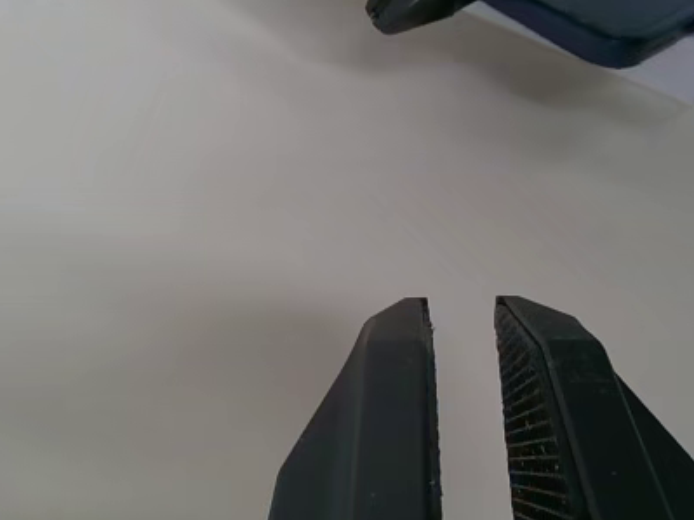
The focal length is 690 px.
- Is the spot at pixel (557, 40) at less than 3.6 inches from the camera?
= No
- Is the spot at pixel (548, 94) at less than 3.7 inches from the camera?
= No
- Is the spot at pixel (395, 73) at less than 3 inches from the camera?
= No
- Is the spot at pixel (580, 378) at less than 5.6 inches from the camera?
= Yes
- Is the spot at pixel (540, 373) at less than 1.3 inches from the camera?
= No
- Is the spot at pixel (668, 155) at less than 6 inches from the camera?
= No
